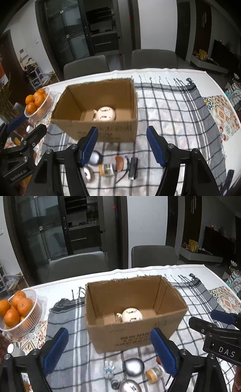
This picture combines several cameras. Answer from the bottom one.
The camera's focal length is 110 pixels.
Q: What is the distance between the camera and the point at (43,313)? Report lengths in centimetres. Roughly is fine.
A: 40 cm.
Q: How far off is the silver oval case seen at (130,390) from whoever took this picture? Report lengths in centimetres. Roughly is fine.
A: 19 cm, roughly.
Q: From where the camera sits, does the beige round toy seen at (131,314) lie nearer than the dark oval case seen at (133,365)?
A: nope
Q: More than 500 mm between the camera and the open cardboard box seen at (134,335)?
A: nope
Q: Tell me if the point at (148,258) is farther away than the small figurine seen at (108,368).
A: yep
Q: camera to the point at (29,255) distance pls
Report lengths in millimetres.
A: I'd say 1138 mm.
